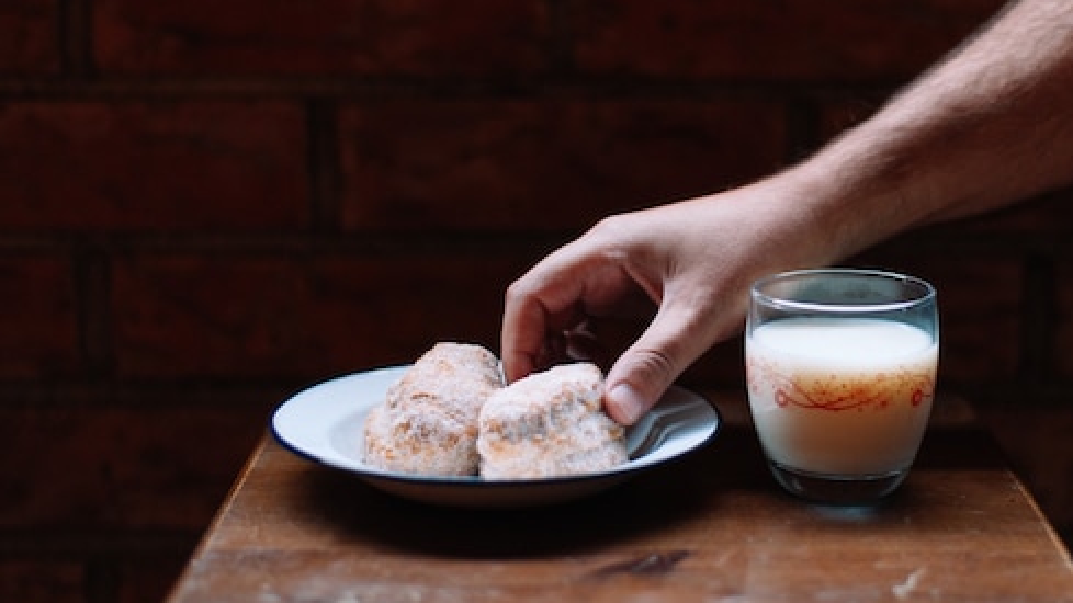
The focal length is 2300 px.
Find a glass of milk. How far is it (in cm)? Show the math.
Pixel: (841, 378)
Edge pixels: (839, 503), (843, 270)
Apparent span = sqrt((843 - 839)**2 + (503 - 270)**2) = 233 px
Real span ~ 9.6 cm
Depth = focal length * real span / apparent span = 2300 * 9.6 / 233 = 94.8 cm
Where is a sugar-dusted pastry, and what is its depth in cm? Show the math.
Pixel: (549, 426)
Edge pixels: (479, 441), (611, 417)
Apparent span = sqrt((611 - 479)**2 + (441 - 417)**2) = 134 px
Real span ~ 5.4 cm
Depth = focal length * real span / apparent span = 2300 * 5.4 / 134 = 92.7 cm
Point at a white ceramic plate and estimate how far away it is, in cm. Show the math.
Pixel: (358, 393)
Edge pixels: (270, 428), (701, 446)
Apparent span = sqrt((701 - 270)**2 + (446 - 428)**2) = 431 px
Real span ~ 18.4 cm
Depth = focal length * real span / apparent span = 2300 * 18.4 / 431 = 98.2 cm
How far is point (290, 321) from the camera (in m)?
1.223
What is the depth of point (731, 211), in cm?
101.7
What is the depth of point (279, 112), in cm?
119.9
